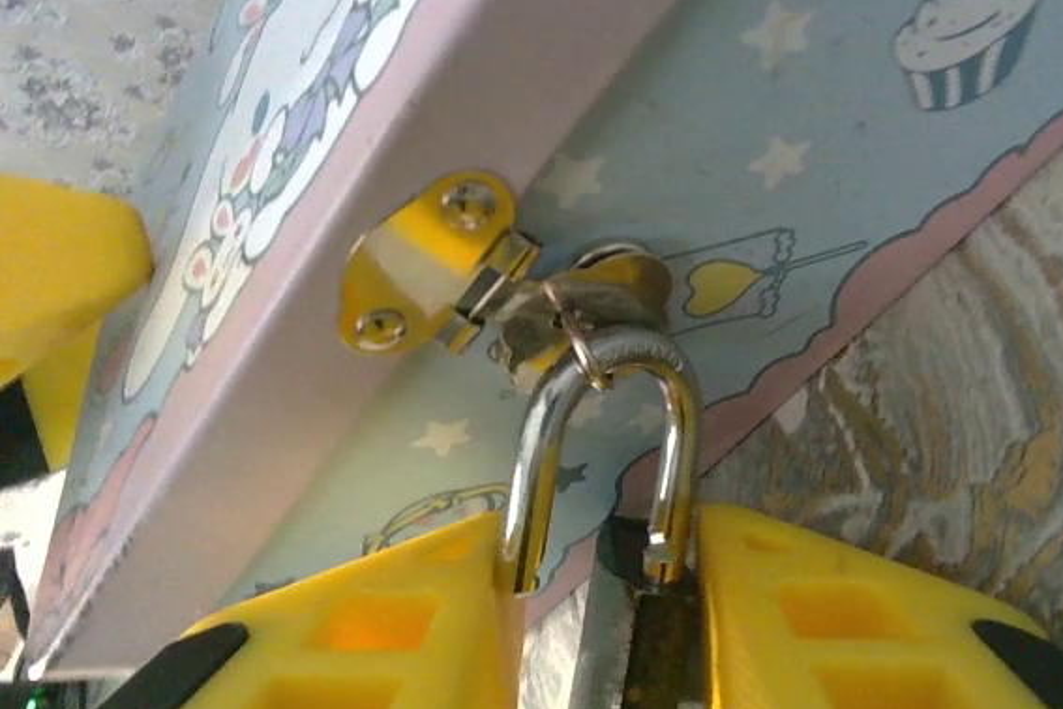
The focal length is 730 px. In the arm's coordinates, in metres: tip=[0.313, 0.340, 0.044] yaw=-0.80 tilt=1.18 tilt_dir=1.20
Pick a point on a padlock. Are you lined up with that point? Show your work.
Padlock: pixel (643, 614)
Spot straight below the gripper: (637, 551)
Offset right in the image ≈ 0.000 m
Offset up in the image ≈ -0.007 m
Image right, in the arm's axes = (cos(yaw), sin(yaw)) = (cos(-0.80), sin(-0.80)) = (0.697, -0.717)
Image up, in the arm's axes = (-sin(yaw), cos(yaw)) = (0.717, 0.697)
Move = offset right × image right + offset up × image up = 0.000 × (0.697, -0.717) + (-0.007) × (0.717, 0.697) = (-0.005, -0.005) m
Goal = tip + move = (0.313, 0.340) + (-0.005, -0.005) = (0.308, 0.335) m
Length of the move = √((-0.005)² + (-0.005)²) = 0.007 m
Lined up (within 0.02 m)? 0.007 < 0.02, so yes
